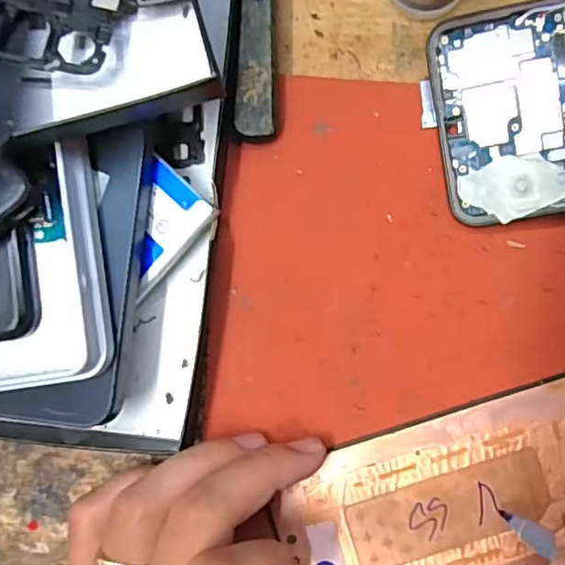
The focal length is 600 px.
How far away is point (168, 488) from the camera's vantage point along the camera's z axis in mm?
208

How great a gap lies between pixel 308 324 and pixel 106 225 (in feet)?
0.262

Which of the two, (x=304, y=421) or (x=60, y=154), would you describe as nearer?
(x=60, y=154)

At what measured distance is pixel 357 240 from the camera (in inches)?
9.17

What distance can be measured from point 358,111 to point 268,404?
11.9 centimetres

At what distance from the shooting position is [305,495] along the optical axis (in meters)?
0.230

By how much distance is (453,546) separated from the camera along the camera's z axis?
0.222 meters

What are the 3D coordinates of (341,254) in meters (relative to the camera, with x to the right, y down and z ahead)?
(0.025, -0.011, 0.234)

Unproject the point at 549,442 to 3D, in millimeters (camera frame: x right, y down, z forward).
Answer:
(104, 63, 217)

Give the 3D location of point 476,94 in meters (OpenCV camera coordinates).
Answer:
(0.073, -0.070, 0.216)

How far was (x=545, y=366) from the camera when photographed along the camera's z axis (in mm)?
220

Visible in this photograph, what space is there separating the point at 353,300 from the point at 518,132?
8.8 cm

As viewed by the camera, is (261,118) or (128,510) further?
(261,118)

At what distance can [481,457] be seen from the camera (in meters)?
0.221

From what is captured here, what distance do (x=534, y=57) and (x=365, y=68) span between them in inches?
2.57

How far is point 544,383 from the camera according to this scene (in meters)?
0.219

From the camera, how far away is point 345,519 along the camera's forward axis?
22.7 cm

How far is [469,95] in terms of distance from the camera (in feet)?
0.711

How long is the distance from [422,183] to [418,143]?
1.5cm

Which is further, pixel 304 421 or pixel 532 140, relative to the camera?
pixel 304 421
